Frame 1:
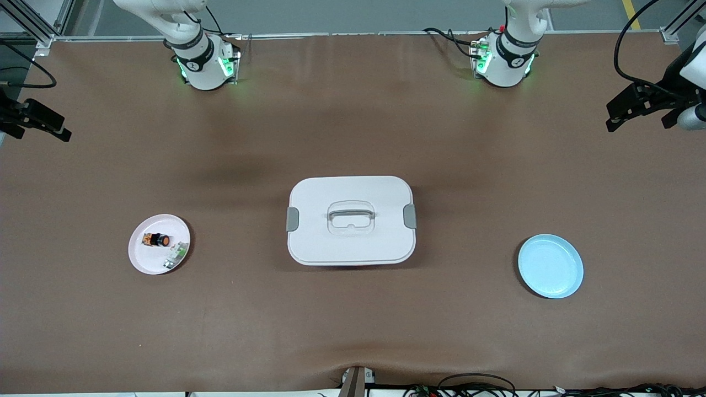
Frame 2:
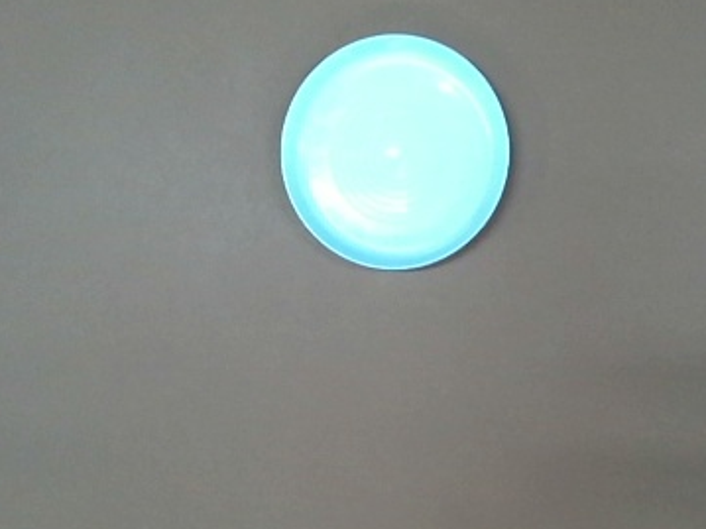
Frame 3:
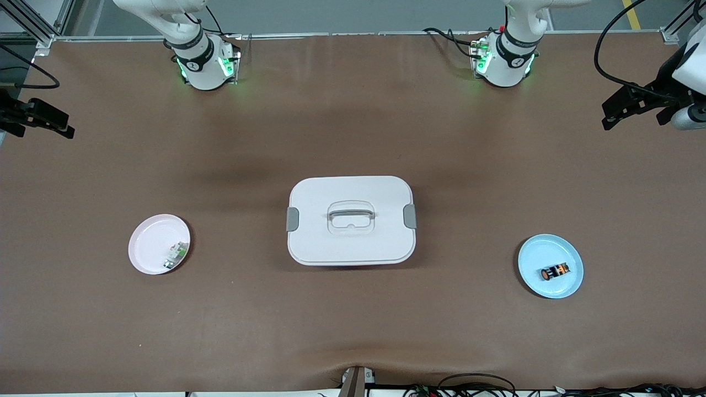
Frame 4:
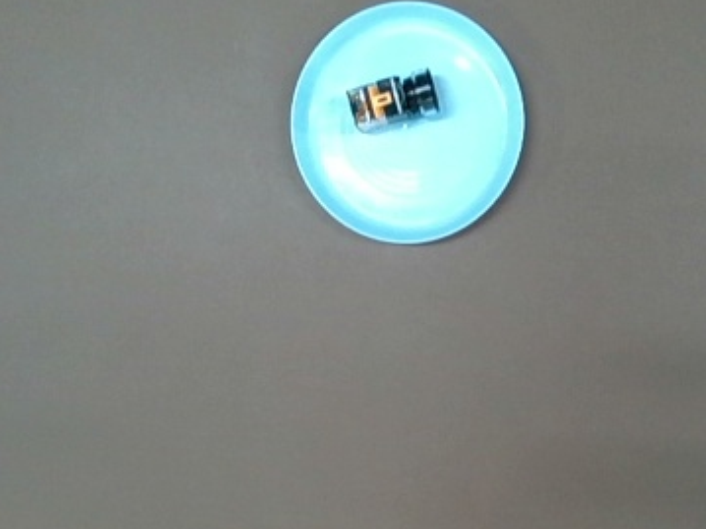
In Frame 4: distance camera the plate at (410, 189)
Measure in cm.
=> Roughly 61.8 cm from the viewpoint.
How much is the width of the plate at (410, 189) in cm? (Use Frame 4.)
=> Around 18.7 cm, I'd say.
